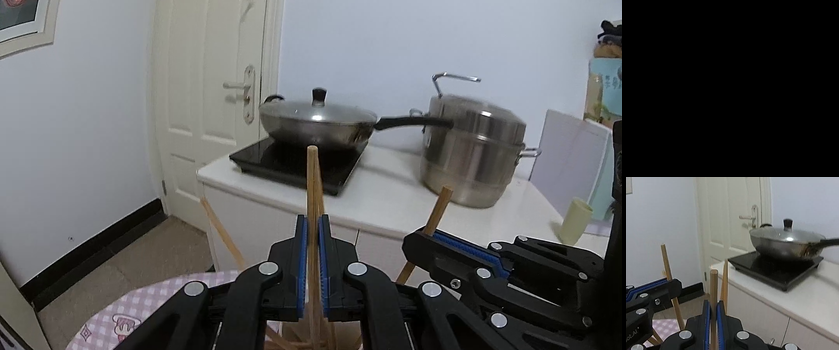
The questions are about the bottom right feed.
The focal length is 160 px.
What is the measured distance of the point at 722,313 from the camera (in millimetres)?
100

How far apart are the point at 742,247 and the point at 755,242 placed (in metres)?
0.620

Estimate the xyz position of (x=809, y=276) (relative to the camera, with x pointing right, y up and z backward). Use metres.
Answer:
(0.296, -0.048, -0.540)

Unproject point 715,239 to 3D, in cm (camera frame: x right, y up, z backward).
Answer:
(-16.5, 22.9, -147.6)

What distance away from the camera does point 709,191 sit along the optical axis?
1332mm

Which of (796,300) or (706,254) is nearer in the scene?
(796,300)

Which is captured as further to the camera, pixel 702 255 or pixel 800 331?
pixel 702 255

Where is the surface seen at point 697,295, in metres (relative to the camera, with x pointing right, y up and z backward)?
(-0.422, -0.383, -1.833)

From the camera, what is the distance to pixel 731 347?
73 mm

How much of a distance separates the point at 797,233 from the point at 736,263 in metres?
0.278

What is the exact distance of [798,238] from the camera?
1.680ft

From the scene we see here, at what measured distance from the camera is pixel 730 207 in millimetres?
1185

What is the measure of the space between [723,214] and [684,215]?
1.709 ft

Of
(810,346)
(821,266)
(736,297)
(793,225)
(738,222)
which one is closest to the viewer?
(810,346)

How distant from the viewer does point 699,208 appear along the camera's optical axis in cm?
154.2

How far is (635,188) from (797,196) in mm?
1384

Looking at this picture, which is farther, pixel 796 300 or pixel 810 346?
pixel 796 300

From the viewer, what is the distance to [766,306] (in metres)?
0.434

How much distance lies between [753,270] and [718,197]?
96.3cm

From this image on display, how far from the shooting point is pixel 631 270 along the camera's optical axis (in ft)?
4.356

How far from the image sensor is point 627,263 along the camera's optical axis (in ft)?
4.225

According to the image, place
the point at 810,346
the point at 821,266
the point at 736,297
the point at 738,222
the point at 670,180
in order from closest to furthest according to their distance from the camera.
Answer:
1. the point at 810,346
2. the point at 736,297
3. the point at 821,266
4. the point at 738,222
5. the point at 670,180

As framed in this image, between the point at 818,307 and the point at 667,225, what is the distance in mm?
1501
